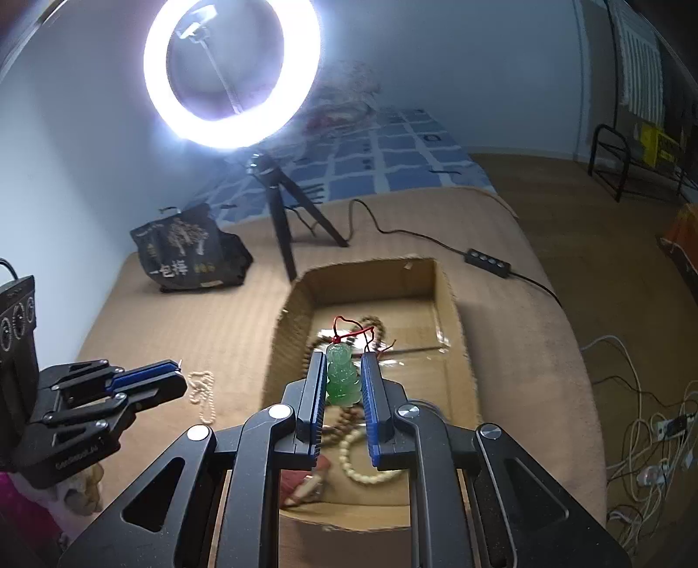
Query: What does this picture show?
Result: It shows a robot gripper holding a green carved pendant over an open cardboard box with beaded strands inside.
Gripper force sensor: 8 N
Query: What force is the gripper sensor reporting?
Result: 8 N
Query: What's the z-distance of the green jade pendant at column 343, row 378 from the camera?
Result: 4.7 inches
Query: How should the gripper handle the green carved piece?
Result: Gently, with a light, steady grip.
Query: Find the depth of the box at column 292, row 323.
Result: 11.6 inches
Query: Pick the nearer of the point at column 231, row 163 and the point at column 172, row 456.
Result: the point at column 172, row 456
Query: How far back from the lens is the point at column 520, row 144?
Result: 49.1 inches
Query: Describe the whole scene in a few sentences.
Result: A gripper holds a green carved pendant with a red cord above an open cardboard box containing beaded strands. The box sits on a tan padded surface, with a dark bag and a lit ring light on a tripod nearby. Behind them is a blue and white patterned cover, and loose cables lie on the floor to the right.
